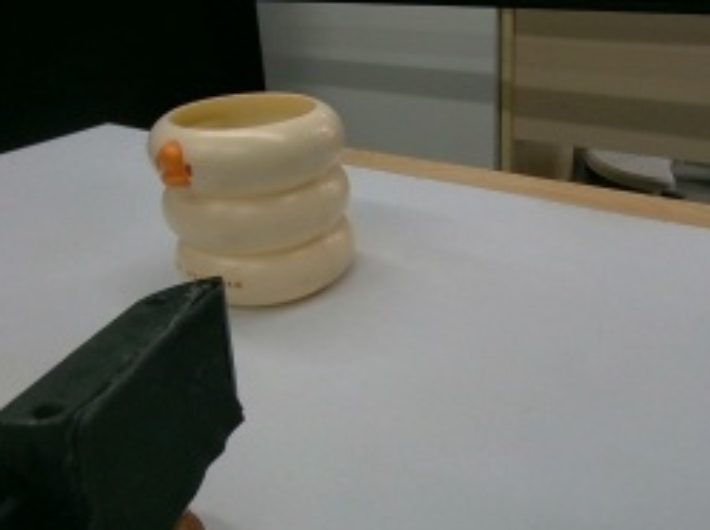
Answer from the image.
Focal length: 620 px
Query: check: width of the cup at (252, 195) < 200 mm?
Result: Yes
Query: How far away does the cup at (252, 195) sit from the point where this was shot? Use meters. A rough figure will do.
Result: 0.31 m
